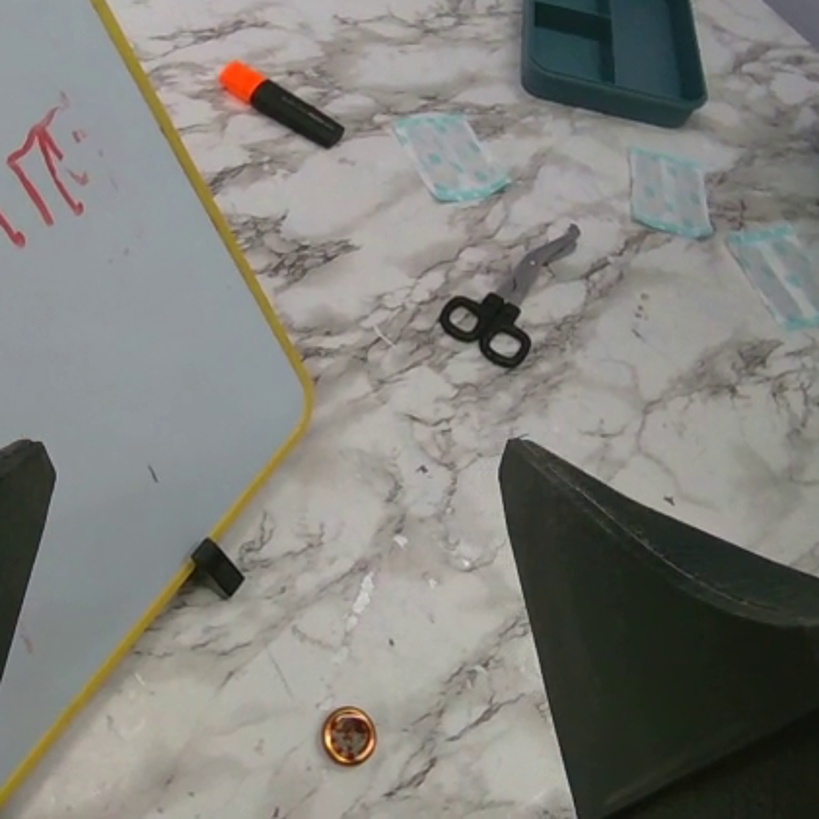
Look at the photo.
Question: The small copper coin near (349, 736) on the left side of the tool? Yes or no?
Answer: No

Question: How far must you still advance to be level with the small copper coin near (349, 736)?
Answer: 1.4 centimetres

